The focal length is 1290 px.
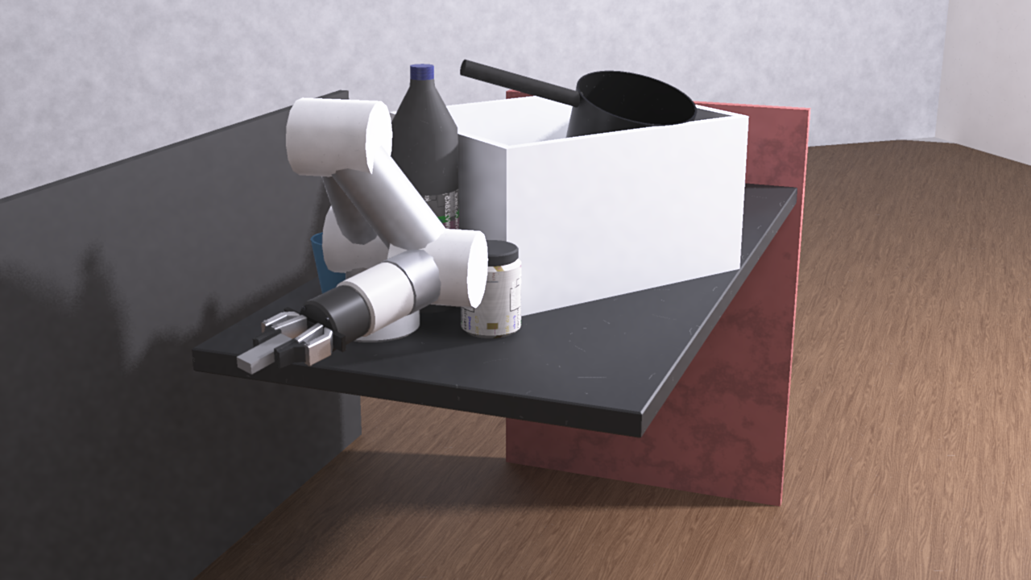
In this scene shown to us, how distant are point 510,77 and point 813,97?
170.22 inches

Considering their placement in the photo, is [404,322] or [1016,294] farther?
[1016,294]

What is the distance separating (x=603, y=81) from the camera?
183.6 cm

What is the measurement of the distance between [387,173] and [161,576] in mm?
1062

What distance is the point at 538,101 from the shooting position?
1928 millimetres

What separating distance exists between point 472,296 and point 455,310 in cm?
23.7

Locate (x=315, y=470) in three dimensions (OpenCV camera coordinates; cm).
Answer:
(-41.2, 37.2, 265.0)

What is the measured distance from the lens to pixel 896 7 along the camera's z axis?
18.974 ft

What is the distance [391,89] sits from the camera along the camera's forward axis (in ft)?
16.792

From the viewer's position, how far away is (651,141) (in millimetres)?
1693

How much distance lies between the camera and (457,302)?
1434mm

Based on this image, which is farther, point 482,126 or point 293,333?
point 482,126

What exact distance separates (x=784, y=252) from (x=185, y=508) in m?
1.162

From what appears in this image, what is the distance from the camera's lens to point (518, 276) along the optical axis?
1561 mm

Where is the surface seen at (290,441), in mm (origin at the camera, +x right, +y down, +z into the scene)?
(-443, 297, 2536)

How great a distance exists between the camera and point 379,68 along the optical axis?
199.93 inches
